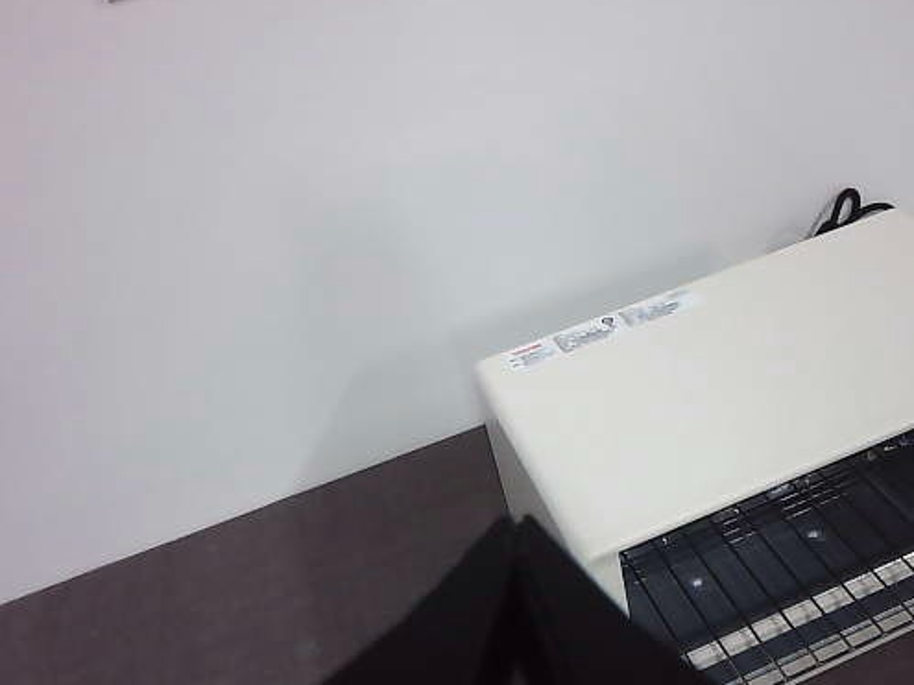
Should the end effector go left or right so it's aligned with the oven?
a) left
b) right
b) right
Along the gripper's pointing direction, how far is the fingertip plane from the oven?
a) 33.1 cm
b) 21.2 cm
a) 33.1 cm
